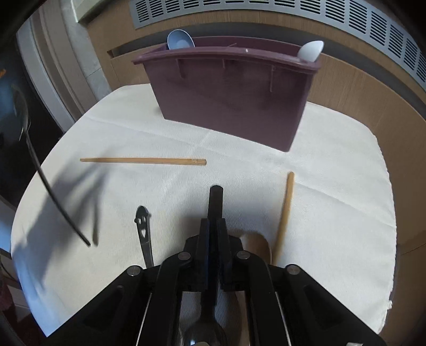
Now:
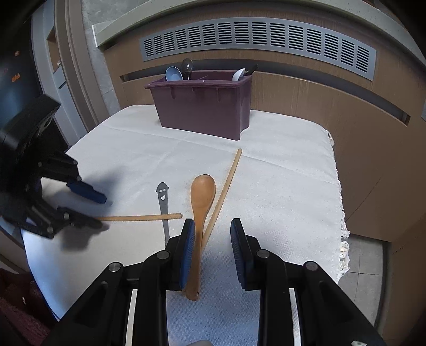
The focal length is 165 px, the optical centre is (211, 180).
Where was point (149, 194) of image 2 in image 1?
hidden
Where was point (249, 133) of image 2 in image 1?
[298, 138]
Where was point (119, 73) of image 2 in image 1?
[106, 48]
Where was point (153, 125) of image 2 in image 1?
[151, 116]
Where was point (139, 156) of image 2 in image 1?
[132, 177]
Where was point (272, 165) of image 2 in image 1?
[338, 202]
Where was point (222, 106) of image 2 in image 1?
[277, 99]
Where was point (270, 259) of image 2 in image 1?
on the gripper
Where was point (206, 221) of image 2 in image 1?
hidden
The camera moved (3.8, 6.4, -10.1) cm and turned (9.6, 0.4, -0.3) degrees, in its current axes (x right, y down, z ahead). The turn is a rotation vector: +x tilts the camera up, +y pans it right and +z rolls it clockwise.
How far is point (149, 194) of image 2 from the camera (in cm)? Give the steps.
Match in image 1: hidden, so can't triangulate
Depth by eye ≈ 20.4 cm
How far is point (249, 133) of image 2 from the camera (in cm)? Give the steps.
Match in image 1: (298, 138)
Lens distortion: too large to triangulate
Depth by eye ≈ 28.0 cm
